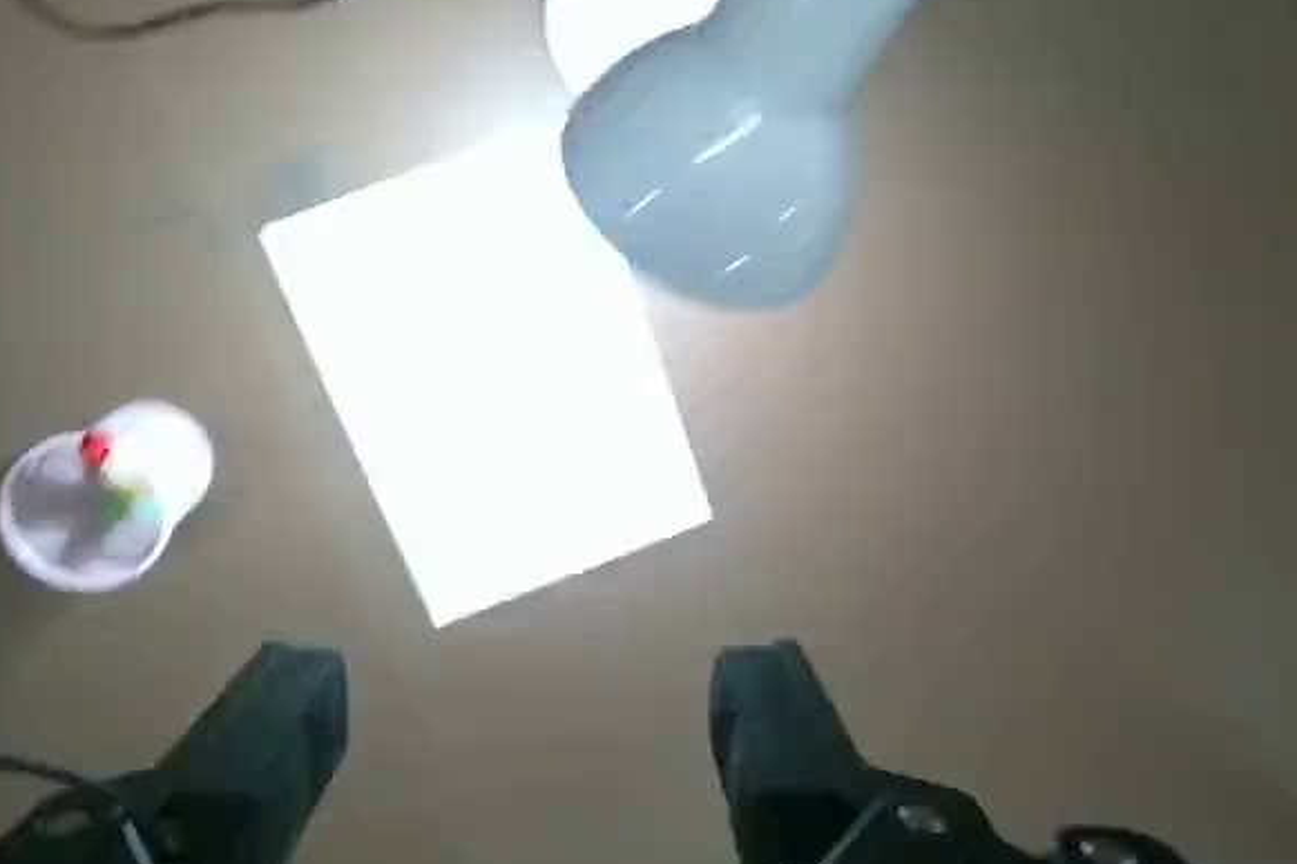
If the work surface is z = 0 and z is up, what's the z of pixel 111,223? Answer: About 0.0 inches.
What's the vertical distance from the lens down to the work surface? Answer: About 23.0 inches.
